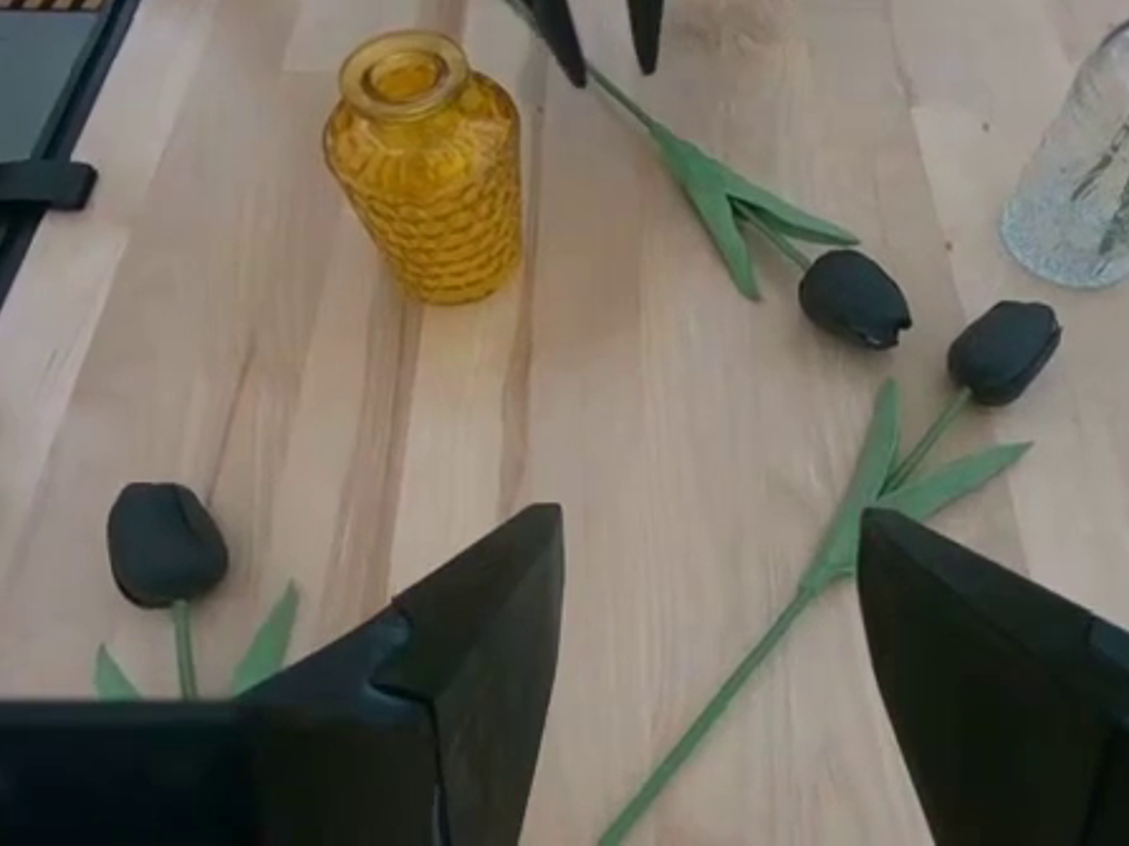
Q: Taking depth into account, what's the distance between the near-black tulip at (852, 301) and the tulip stem at (178, 604)?
A: About 26.9 centimeters
Q: Is the breadth of the near-black tulip at (852, 301) smaller than 1 centimeter? Reply YES or NO.
A: NO
Q: Tell me how long the near-black tulip at (852, 301) is, end to end.
A: About 4.6 centimeters
Q: what is distance of the near-black tulip at (852, 301) to the camera
A: About 31.7 centimeters
Q: Camera-to-tulip stem at (178, 604) range?
A: About 28.2 centimeters
